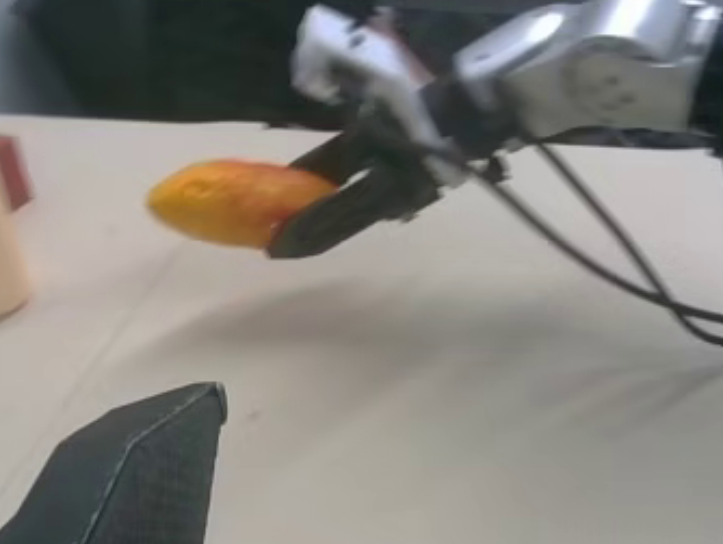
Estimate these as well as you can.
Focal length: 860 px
What is the direct line distance between the spot at pixel (496,356) and the spot at pixel (40,508) (inches)? Just the number.
Answer: 16.4
What's the z-distance of the spot at pixel (40,508) from the camera (inches)? Just the number.
Answer: 2.7
From where this photo was taken, how far away is the spot at pixel (98,395) (inches)? Just the number.
Answer: 18.4
Is the spot at pixel (412,378) at less than 40 inches from the camera?
Answer: yes
what is distance between the spot at pixel (98,395) and the spot at pixel (323,57)
(Unit: inches) Just the number.
Answer: 8.5
What is the distance between the spot at pixel (412,378) and the spot at pixel (345,87), measured point to point (inches)? Just the number.
Answer: 6.1
Estimate the distance between the camera and the spot at pixel (323,57). (Unit: inches) Just the number.
Answer: 17.3
